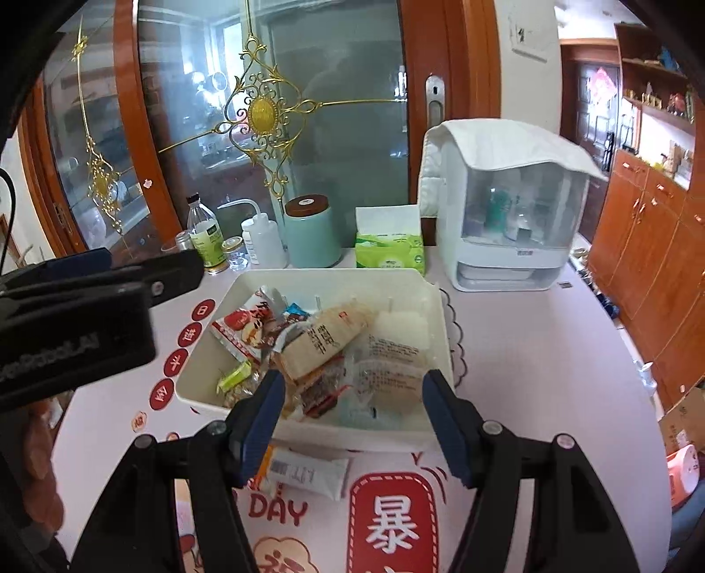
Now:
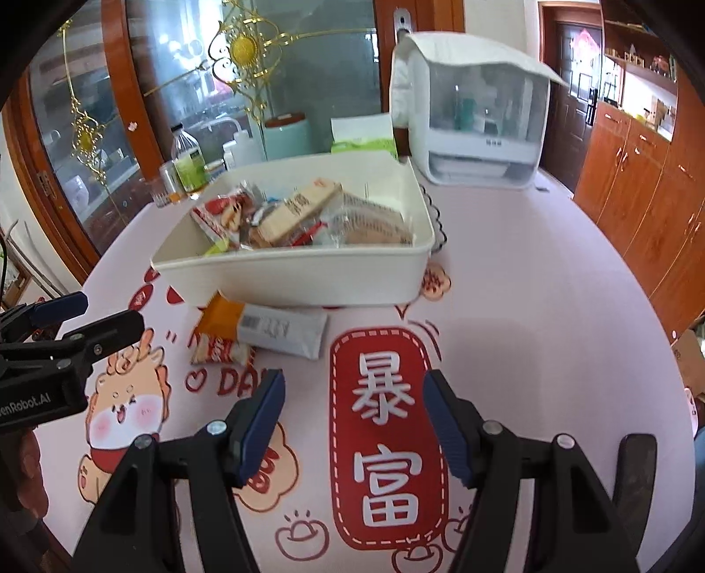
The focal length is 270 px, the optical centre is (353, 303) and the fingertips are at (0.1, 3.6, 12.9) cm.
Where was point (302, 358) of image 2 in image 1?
[326, 497]
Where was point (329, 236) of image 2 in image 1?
[355, 395]
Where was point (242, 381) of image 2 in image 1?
[271, 508]
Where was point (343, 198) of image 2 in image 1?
[368, 340]
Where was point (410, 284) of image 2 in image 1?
[426, 431]
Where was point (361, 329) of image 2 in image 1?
[379, 474]
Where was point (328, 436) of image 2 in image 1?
[345, 559]
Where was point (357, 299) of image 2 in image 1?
[376, 445]
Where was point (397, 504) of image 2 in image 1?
out of view
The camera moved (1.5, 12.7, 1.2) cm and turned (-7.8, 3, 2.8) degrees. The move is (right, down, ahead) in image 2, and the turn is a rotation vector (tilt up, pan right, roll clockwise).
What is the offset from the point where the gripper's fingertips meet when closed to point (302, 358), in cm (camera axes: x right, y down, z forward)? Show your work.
Same point in image 1: (326, 497)
Lens distortion: too large to triangulate
Estimated depth ≈ 25.6 cm
Right of the camera ≈ -4.9 cm
Down from the camera ≈ 5.4 cm
From the fingertips = (right, down, depth) - fingertips = (-4.9, 5.4, 25.6) - (0.1, 3.6, 12.9) = (-5.0, 1.8, 12.7) cm
Is that point where the fingertips would close? no
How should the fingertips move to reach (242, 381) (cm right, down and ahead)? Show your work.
Same point in image 1: (271, 508)
Lens distortion: too large to triangulate
Estimated depth ≈ 24.3 cm
Right of the camera ≈ -11.0 cm
Down from the camera ≈ 7.8 cm
From the fingertips = (right, down, depth) - fingertips = (-11.0, 7.8, 24.3) - (0.1, 3.6, 12.9) = (-11.1, 4.2, 11.4) cm
Is that point where the fingertips would close? no
